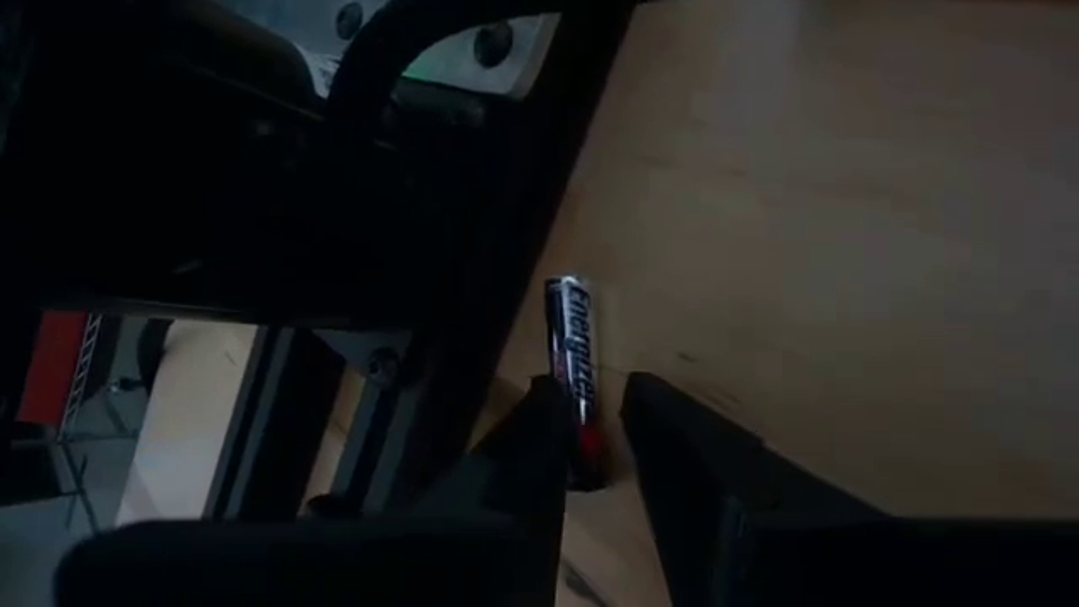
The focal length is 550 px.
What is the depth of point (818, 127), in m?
0.088
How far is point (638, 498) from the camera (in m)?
0.102
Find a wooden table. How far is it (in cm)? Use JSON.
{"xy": [843, 201], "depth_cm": 8.6}
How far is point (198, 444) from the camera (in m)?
0.213
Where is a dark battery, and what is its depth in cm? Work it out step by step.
Location: (574, 346)
Edges: (564, 277), (588, 492)
Span in pixels = √((588 − 564)² + (492 − 277)²) = 216 px
True span ≈ 4.3 cm
Distance from the camera = focal length × true span ÷ span in pixels = 550 × 4.3 ÷ 216 = 10.9 cm
